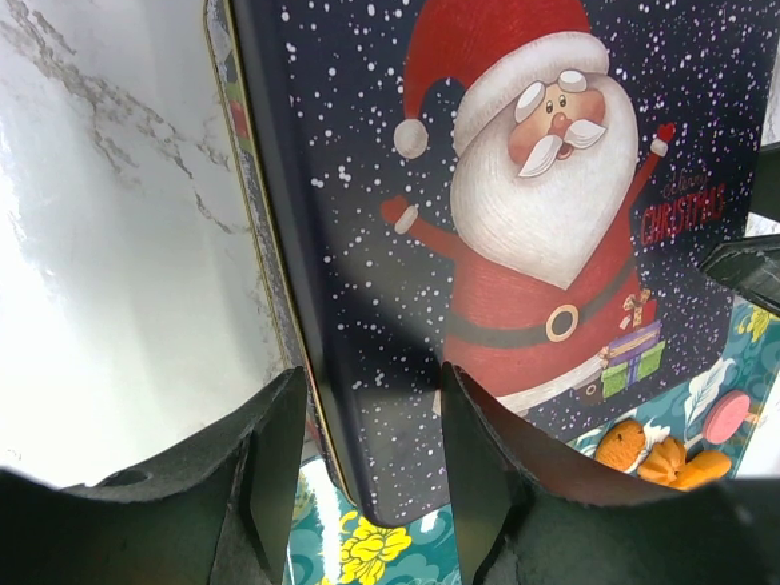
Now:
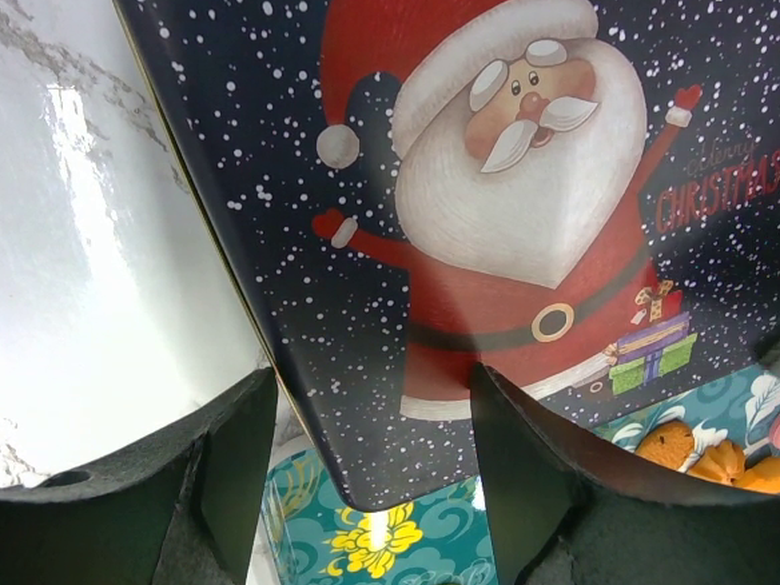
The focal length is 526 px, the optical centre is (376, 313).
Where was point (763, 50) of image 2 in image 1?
[713, 102]
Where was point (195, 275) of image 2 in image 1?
[211, 297]
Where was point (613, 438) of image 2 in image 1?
[578, 438]
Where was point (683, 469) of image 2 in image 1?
[635, 465]
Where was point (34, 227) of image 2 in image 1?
[57, 252]
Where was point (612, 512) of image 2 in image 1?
on the gripper
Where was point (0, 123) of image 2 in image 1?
[33, 151]
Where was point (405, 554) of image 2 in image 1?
[394, 562]
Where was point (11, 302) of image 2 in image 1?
[28, 328]
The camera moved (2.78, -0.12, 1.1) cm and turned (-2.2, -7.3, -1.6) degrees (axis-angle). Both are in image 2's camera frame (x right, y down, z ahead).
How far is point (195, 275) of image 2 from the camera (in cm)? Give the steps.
Match in image 1: (211, 297)
Lens distortion: small
Without the rotation = (211, 297) rotated by (2.2, 7.3, 1.6) degrees = (283, 274)
Parallax in x = 283 - 195 = 88 px
Pixels from centre = 283 - 376 = -93 px
Depth = (focal length * move right - pixels from centre * move ahead) / parallax = (526 * 2.78 - (-93) * 1.1) / 88 = (1462.28 - (-102.3)) / 88 = 1564.58 / 88 = 17.8 cm
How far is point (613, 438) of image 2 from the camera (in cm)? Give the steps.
Match in image 1: (578, 438)
Lens distortion: small
Without the rotation = (578, 438) rotated by (2.2, 7.3, 1.6) degrees = (653, 430)
Parallax in x = 653 - 613 = 40 px
Pixels from centre = 653 - 376 = 277 px
Depth = (focal length * move right - pixels from centre * move ahead) / parallax = (526 * 2.78 - 277 * 1.1) / 40 = (1462.28 - 304.7) / 40 = 1157.58 / 40 = 28.9 cm
